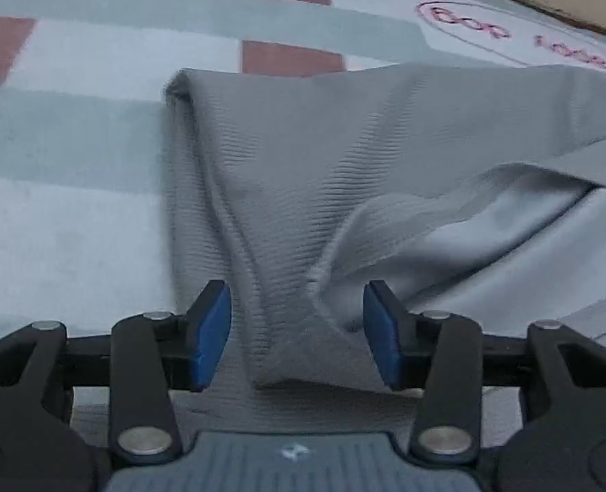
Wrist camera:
The surface at (99, 216) vs the surface at (140, 42), which is nearer the lens? Answer in a sentence. Of the surface at (99, 216) and the surface at (140, 42), nearest the camera position is the surface at (99, 216).
Work out how far the surface at (504, 27) is from the camera's viewpoint. (in mm) Answer in a sentence. The image puts the surface at (504, 27) at a depth of 419 mm.
Find the depth of the surface at (217, 231). (in mm) Answer in a sentence. The distance from the camera to the surface at (217, 231) is 205 mm.
Say how much deeper the surface at (316, 42) sits than the surface at (125, 56). (in mm) Answer in a sentence. From the viewpoint, the surface at (316, 42) is farther than the surface at (125, 56) by approximately 51 mm.
Tell me how far into the scene the surface at (117, 33) sits, measured from the camera. (in mm) Answer in a sentence. The image puts the surface at (117, 33) at a depth of 284 mm.
Estimate the true distance between the surface at (504, 27) and the surface at (125, 56). (in mm) Answer in a sentence. The distance of the surface at (504, 27) from the surface at (125, 56) is about 338 mm.
